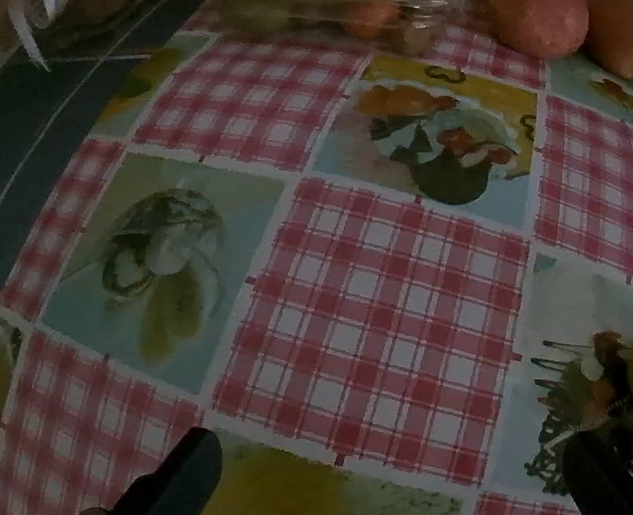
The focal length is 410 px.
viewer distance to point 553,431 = 15 centimeters
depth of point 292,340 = 18 centimeters
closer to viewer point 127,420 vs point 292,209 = point 127,420
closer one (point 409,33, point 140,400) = point 140,400
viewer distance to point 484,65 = 25 centimeters
